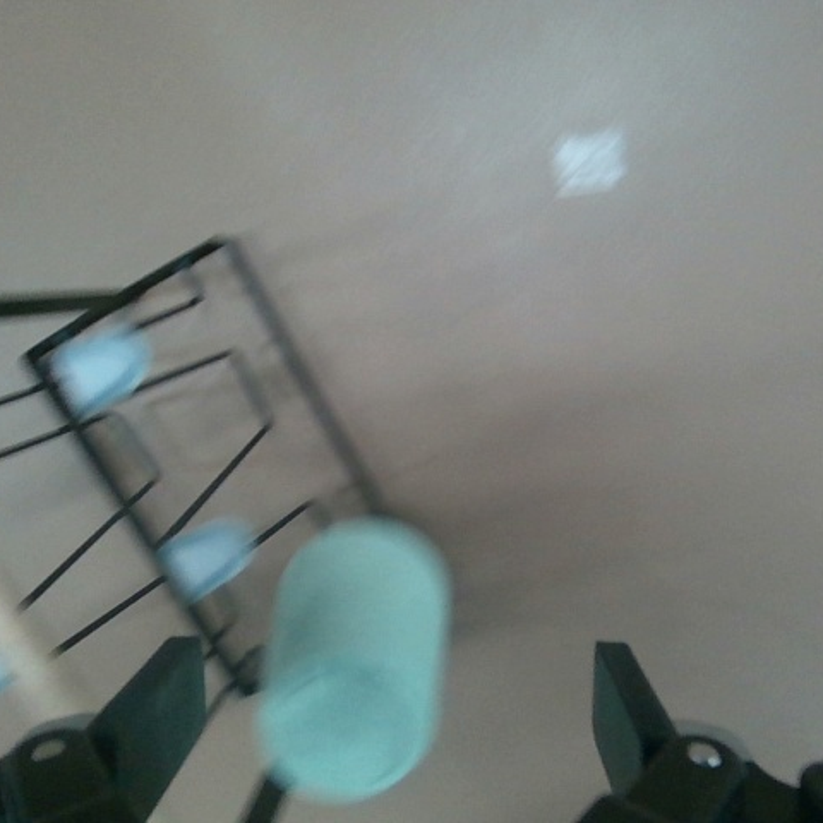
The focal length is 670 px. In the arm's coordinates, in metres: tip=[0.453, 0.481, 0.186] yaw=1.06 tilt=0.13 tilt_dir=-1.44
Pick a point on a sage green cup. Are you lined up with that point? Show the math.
Sage green cup: at (354, 683)
Going straight down, the gripper lands at: (461, 457)
Offset right in the picture: about -0.028 m
Offset up in the picture: about -0.047 m
Picture right, in the arm's axes = (cos(yaw), sin(yaw)) = (cos(1.06), sin(1.06)) = (0.489, 0.872)
Picture up, in the arm's axes = (-sin(yaw), cos(yaw)) = (-0.872, 0.489)
Move = offset right * picture right + offset up * picture up = -0.028 * (0.489, 0.872) + (-0.047) * (-0.872, 0.489) = (0.027, -0.047) m
Target = tip + move = (0.453, 0.481) + (0.027, -0.047) = (0.480, 0.434) m
Distance to move = sqrt(0.027^2 + (-0.047)^2) = 0.054 m
Lined up (within 0.02 m)? 0.054 >= 0.02, so no
